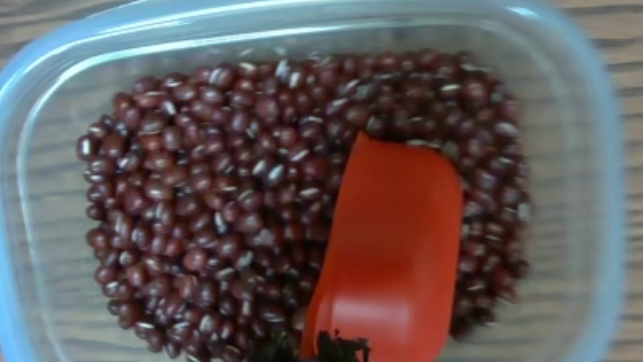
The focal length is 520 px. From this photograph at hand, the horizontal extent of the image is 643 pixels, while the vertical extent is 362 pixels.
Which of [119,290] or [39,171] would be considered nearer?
[119,290]

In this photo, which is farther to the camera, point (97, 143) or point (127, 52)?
point (127, 52)

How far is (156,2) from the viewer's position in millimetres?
188

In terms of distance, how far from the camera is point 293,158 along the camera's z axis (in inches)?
6.22

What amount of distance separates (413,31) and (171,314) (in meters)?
0.13

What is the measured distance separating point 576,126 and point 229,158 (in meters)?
0.13

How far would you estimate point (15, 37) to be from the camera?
191 mm

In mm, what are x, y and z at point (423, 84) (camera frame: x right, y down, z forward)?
(31, -29, 158)

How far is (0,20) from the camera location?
19.0 centimetres

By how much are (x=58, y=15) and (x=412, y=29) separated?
130mm

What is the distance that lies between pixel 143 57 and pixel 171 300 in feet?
0.29

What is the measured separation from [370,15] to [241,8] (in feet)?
0.15

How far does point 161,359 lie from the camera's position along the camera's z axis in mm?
209

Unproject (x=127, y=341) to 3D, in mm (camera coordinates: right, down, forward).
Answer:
(-77, 64, 208)

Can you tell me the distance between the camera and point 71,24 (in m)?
0.19

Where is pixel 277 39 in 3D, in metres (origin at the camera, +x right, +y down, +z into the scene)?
(-0.016, -0.051, 0.188)

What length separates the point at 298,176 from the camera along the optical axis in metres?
0.16

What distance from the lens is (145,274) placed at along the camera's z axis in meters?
0.16

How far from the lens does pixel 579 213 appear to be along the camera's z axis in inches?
7.91

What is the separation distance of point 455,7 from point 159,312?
5.67 inches
